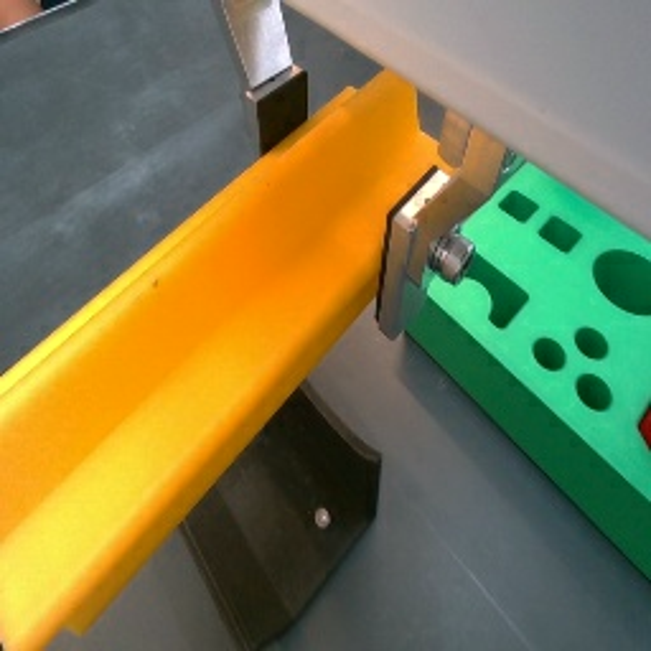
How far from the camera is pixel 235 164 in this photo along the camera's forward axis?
0.448m

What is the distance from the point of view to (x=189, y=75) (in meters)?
0.434

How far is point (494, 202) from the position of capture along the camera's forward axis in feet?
1.167

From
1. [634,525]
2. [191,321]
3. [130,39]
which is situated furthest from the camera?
[130,39]

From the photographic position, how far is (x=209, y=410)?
12.1 cm

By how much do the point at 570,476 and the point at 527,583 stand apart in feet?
0.201

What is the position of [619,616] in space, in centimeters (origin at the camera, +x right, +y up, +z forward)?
(18.4, -13.4, 24.1)

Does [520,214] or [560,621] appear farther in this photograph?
[520,214]

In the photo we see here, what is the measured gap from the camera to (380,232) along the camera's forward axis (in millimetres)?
148

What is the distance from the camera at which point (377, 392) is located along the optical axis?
328mm

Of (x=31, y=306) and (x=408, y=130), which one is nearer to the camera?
(x=408, y=130)

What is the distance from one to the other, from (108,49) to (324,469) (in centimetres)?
38.2

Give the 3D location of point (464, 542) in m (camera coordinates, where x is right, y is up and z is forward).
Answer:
(0.099, -0.111, 0.268)

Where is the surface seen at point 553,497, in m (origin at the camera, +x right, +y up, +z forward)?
(0.166, -0.091, 0.278)

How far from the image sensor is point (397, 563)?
0.265 meters

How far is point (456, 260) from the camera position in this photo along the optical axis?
11.9 cm

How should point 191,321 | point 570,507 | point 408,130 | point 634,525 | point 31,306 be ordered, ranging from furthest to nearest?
point 31,306 → point 570,507 → point 634,525 → point 408,130 → point 191,321

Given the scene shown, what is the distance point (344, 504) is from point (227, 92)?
1.182ft

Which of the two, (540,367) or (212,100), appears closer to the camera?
(540,367)

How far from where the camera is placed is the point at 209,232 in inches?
5.05

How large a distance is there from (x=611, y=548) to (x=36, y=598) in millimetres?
315

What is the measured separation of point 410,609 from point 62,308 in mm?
360

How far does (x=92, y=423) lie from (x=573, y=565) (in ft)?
0.946
